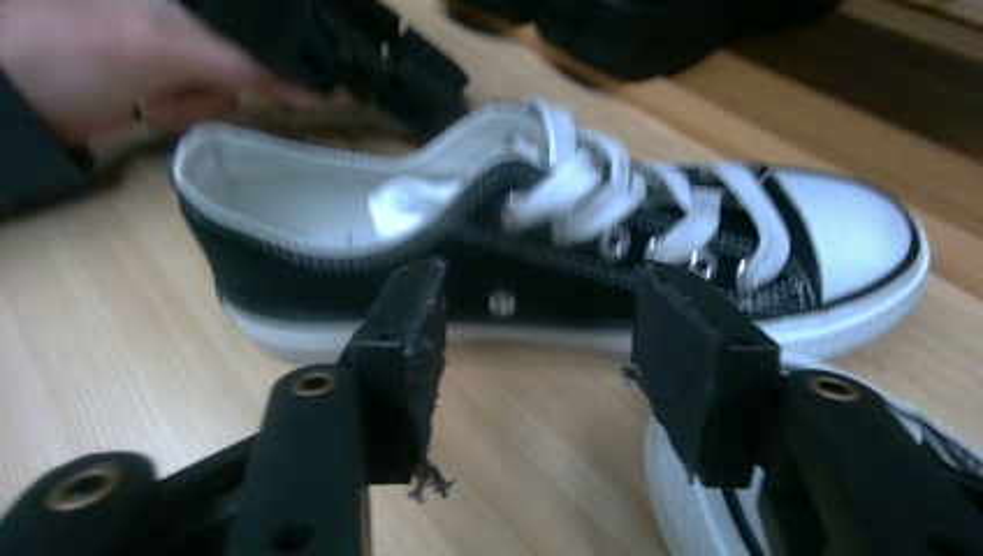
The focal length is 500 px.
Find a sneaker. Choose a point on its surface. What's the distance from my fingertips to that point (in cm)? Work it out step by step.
Where the fingertips would meet: pixel (530, 316), depth ~ 11.2 cm
Sneaker: pixel (522, 200), depth ~ 14.0 cm
Forward = object depth - fingertip depth = 14.0 - 11.2 = 2.8 cm
Right of the fingertips ~ 0.0 cm
Down from the fingertips ~ -3.0 cm
Distance = sqrt(forward**2 + right**2 + down**2) = sqrt(2.8**2 + 0.0**2 + (-3.0)**2) = 4.1 cm
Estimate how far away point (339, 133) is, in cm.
26.7
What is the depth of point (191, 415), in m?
0.180
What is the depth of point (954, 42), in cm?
30.1
